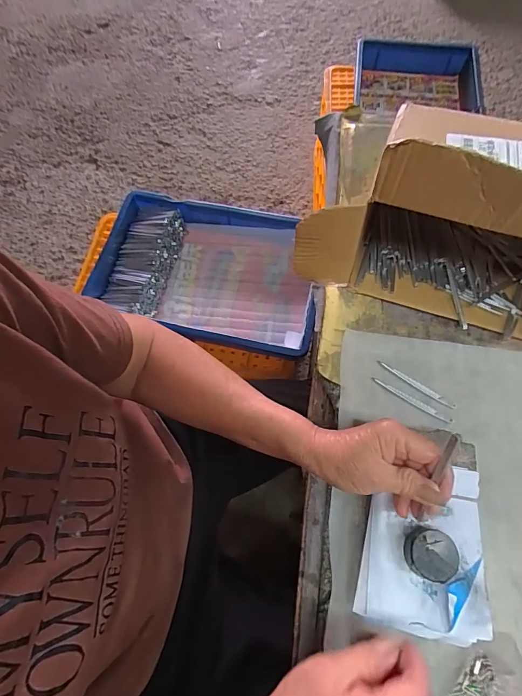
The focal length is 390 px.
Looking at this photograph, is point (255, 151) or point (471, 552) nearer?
point (471, 552)

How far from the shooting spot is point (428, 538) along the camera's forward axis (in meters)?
0.323

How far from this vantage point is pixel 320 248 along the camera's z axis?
40.8 centimetres

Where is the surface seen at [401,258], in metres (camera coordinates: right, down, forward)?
(0.172, -0.110, 0.477)

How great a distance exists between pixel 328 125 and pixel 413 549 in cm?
57.2

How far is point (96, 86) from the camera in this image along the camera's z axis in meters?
1.263

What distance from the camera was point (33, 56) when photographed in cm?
127.5

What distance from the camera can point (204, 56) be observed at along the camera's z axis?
50.78 inches

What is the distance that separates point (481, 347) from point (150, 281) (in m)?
0.551

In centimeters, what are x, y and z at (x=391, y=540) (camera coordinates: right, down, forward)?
(11.4, 16.8, 34.1)

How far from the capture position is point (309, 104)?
127.8cm

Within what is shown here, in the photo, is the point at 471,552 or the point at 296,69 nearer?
the point at 471,552

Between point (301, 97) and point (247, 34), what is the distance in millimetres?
310

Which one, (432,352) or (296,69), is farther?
(296,69)

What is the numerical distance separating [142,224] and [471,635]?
0.758 meters

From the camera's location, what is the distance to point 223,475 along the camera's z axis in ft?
1.718

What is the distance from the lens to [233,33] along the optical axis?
1.347 metres

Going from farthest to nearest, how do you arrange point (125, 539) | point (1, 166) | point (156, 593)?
point (1, 166) → point (156, 593) → point (125, 539)

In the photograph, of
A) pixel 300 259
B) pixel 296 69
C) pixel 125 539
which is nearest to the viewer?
pixel 125 539

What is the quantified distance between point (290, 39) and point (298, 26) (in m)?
0.054

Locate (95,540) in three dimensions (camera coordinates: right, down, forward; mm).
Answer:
(-116, 134, 273)

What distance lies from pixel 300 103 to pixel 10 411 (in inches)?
53.77

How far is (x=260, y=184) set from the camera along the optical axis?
1.183m
